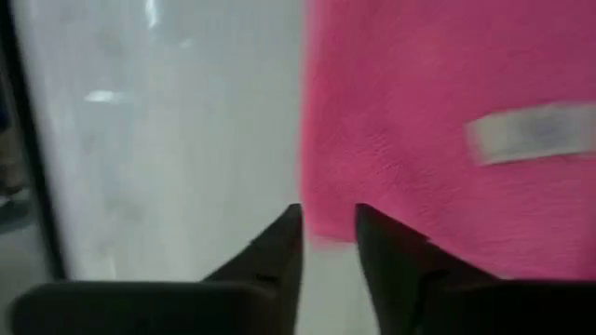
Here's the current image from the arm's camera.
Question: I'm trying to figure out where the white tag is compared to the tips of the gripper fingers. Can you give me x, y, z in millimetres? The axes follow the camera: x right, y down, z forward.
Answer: (92, -36, 14)

